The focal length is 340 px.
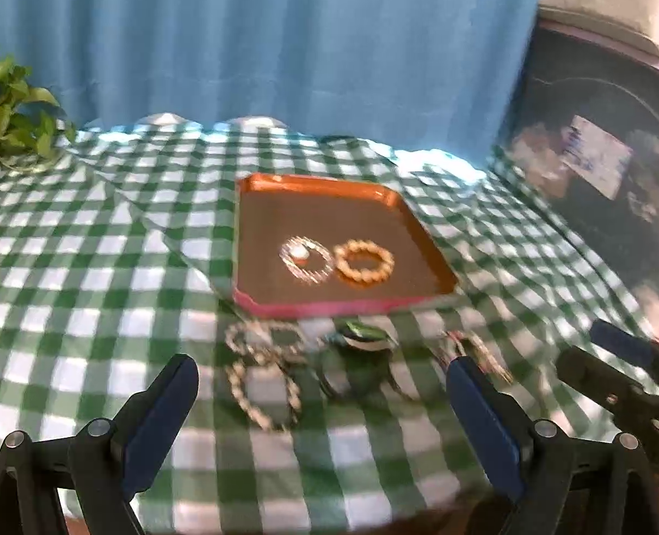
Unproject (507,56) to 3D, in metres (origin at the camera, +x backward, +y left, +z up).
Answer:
(-0.517, -0.372, 0.432)

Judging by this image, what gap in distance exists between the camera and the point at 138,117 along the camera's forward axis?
0.55 m

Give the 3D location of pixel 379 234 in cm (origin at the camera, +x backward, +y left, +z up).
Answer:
(-44.9, -6.7, 4.4)

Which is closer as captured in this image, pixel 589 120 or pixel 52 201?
pixel 52 201

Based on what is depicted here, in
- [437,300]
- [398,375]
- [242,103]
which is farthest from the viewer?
[242,103]

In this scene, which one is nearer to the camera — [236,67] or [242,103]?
[236,67]

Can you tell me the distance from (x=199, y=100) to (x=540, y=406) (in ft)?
2.33

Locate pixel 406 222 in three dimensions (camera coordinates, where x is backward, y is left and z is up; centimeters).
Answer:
(-48.2, -11.4, 6.6)

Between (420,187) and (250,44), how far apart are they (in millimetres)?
422

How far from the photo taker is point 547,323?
0.35 metres

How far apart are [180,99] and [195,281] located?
457mm

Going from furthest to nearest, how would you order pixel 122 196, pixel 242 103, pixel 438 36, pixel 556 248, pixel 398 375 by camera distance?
pixel 242 103
pixel 556 248
pixel 438 36
pixel 122 196
pixel 398 375

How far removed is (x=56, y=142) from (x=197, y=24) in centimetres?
34.8

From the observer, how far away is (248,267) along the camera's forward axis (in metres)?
0.35

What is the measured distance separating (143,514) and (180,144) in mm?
574

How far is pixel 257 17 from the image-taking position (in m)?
0.48

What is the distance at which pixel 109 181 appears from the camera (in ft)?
1.35

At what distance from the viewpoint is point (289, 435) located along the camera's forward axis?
226 millimetres

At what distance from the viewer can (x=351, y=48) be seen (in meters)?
0.51

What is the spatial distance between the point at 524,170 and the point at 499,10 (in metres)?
0.38

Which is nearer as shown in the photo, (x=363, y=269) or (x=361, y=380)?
(x=361, y=380)

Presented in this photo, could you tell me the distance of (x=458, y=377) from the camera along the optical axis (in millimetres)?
101

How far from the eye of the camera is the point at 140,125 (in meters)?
0.58
